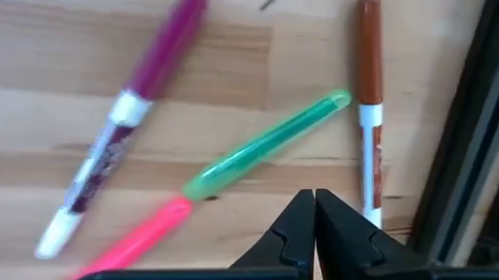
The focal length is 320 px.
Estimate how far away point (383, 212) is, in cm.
19.3
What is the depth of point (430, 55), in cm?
16.1
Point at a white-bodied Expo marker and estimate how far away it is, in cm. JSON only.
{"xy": [368, 6], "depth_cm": 13.7}
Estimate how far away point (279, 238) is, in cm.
6.9
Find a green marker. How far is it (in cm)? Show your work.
Location: (234, 165)
Edge pixels: (186, 197), (344, 90)
Apparent size = sqrt((344 - 186)^2 + (197 - 90)^2) = 191 px
True size: about 9.4 cm
Distance from the camera = focal length * true size / apparent size = 320 * 9.4 / 191 = 15.7 cm
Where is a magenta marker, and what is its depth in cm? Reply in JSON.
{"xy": [141, 89], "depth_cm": 12.6}
